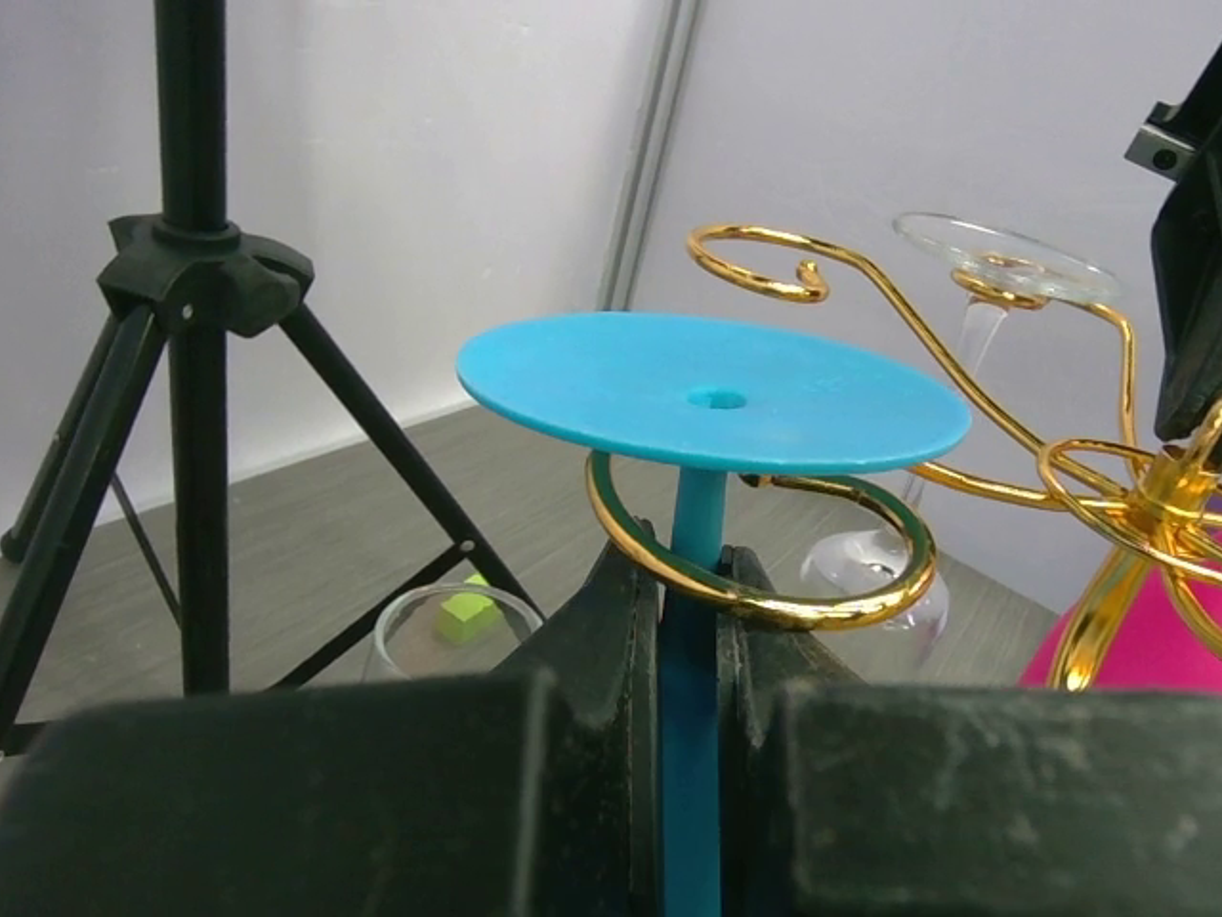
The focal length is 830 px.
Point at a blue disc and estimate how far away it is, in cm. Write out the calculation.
Pixel: (674, 390)
Edges: (457, 365), (969, 424)
Size in the image = √((969 − 457)² + (424 − 365)²) = 515 px
Physical size ≈ 7.1 cm
Distance = focal length × physical size / size in the image = 830 × 7.1 / 515 = 11.4 cm
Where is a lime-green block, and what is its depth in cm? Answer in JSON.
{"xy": [466, 612], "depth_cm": 24.7}
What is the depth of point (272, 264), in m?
0.290
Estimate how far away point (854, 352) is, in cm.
15.0
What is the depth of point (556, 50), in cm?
71.1
